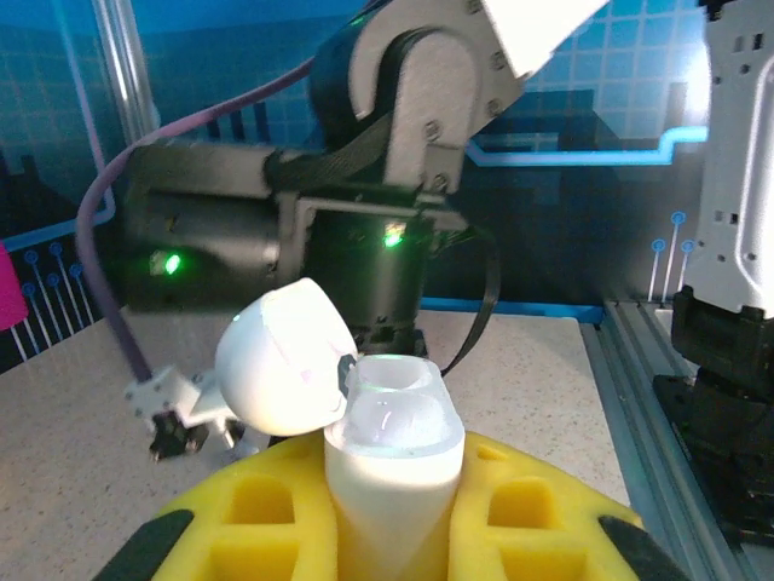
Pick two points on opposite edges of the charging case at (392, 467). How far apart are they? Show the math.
Actual size ≈ 1.9 cm
Endpoints: (325, 467), (461, 467)
Size in pixels = 461 - 325 = 136 px
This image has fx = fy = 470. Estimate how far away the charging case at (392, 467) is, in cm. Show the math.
Depth = focal length * actual size / size in pixels = 470 * 1.9 / 136 = 6.6 cm
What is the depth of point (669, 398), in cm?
45.4
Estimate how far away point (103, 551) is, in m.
0.335
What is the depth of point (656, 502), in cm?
36.3
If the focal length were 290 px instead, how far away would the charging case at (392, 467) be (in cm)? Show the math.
Depth = focal length * actual size / size in pixels = 290 * 1.9 / 136 = 4.1 cm
